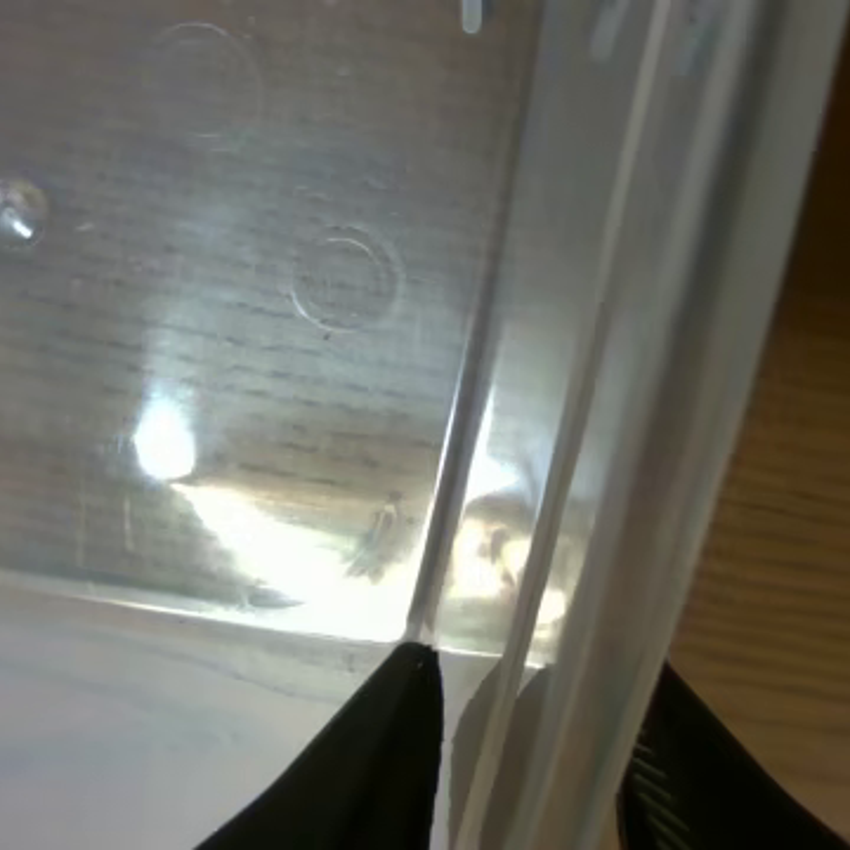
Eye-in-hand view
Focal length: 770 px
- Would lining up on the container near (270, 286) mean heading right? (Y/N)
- N
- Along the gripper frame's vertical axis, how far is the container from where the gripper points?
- up: 3.4 cm
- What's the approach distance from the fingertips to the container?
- approx. 7.1 cm
